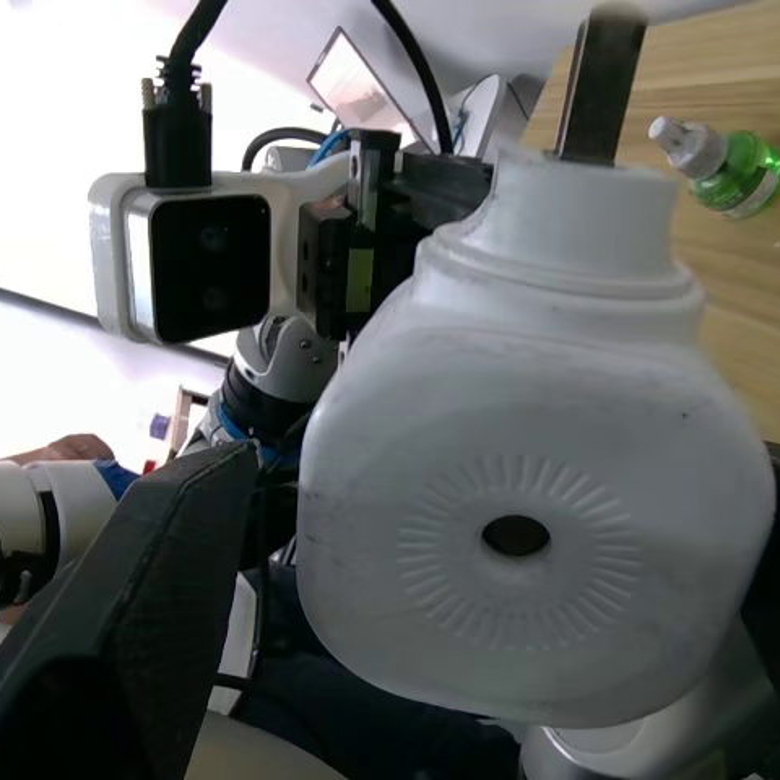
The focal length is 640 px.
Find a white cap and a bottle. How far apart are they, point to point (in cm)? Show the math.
White cap: at (694, 147), depth ~ 33.8 cm
Bottle: at (735, 171), depth ~ 34.4 cm
Difference across the image ~ 2.7 cm
Depth difference = 34.4 - 33.8 = 0.6 cm
Straight-line distance = sqrt(difference across the image**2 + depth difference**2) = sqrt(2.7**2 + 0.6**2) = 2.8 cm
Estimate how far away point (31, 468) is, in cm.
29.9
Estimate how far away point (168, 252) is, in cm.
16.6
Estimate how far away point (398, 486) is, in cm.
7.6
